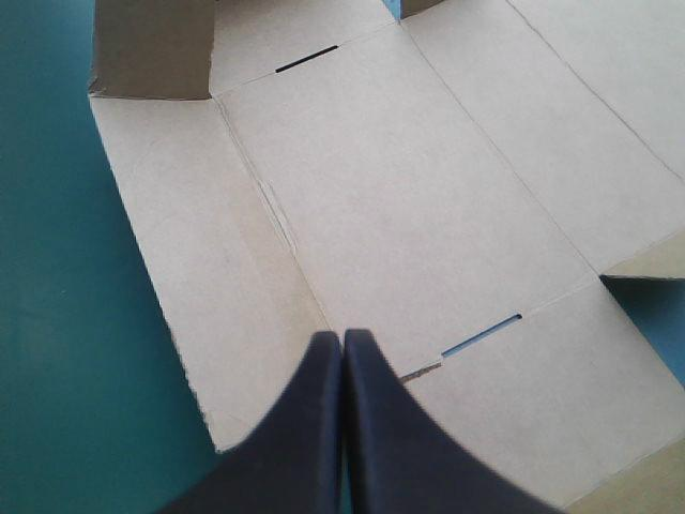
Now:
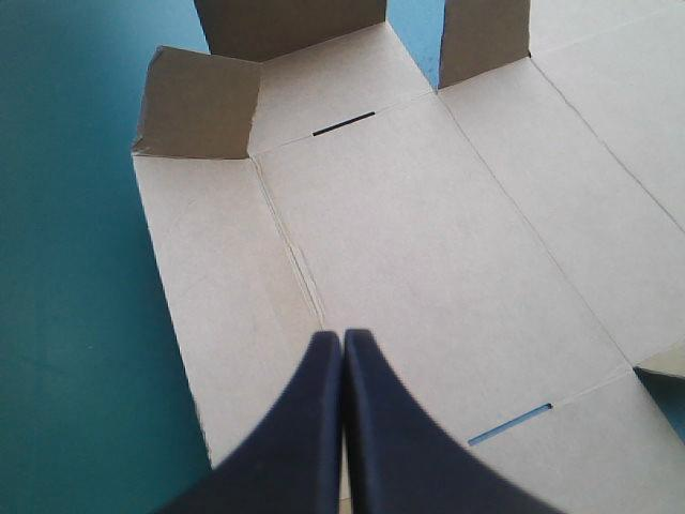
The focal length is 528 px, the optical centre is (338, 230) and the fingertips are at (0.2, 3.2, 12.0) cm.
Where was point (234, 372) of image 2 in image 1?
[209, 300]
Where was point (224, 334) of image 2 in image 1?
[196, 266]
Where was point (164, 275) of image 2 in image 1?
[131, 213]
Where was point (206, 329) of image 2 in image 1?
[177, 262]
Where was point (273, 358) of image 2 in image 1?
[247, 287]
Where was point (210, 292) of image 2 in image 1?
[179, 228]
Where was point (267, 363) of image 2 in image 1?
[241, 292]
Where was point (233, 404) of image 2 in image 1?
[209, 330]
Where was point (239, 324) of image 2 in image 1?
[211, 257]
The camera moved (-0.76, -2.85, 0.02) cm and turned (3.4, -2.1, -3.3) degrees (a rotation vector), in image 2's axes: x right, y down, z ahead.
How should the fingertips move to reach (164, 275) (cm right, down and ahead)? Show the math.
In image 1: (131, 213)
Lens distortion: small
With the camera's turn undone = (131, 213) rotated by (-3.4, 2.1, 3.3) degrees = (154, 233)
Shift in y = 233 − 275 = -42 px
Pixels from centre = 233 − 230 = 3 px
Depth = (focal length × move down − pixels from centre × move ahead) ÷ shift = (528 × (-2.85) − 3 × 0.02) ÷ (-42) = (-1504.8 − 0.06) ÷ (-42) = -1504.86 ÷ (-42) = 35.8 cm
Right of the camera = (x − centre x) × depth ÷ focal length = (164 − 338) × 35.8 ÷ 528 = -11.8 cm
Down from the camera = (y − centre y) × depth ÷ focal length = (275 − 230) × 35.8 ÷ 528 = 3.1 cm
Offset = (right, down, depth) − fingertips = (-11.8, 3.1, 35.8) − (0.2, 3.2, 12.0) = (-12.0, -0.1, 23.8) cm
If I closed now, would that point be between the fingertips? no
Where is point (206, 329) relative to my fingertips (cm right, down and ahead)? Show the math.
In image 1: (177, 262)
Lens distortion: small
With the camera's turn undone = (177, 262) rotated by (-3.4, 2.1, 3.3) degrees = (195, 284)
Shift in y = 284 − 329 = -45 px
Pixels from centre = 284 − 230 = 54 px
Depth = (focal length × move down − pixels from centre × move ahead) ÷ shift = (528 × (-2.85) − 54 × 0.02) ÷ (-45) = (-1504.8 − 1.08) ÷ (-45) = -1505.88 ÷ (-45) = 33.5 cm
Right of the camera = (x − centre x) × depth ÷ focal length = (206 − 338) × 33.5 ÷ 528 = -8.4 cm
Down from the camera = (y − centre y) × depth ÷ focal length = (329 − 230) × 33.5 ÷ 528 = 6.3 cm
Offset = (right, down, depth) − fingertips = (-8.4, 6.3, 33.5) − (0.2, 3.2, 12.0) = (-8.6, 3.1, 21.5) cm
If I closed now, would that point be between the fingertips? no
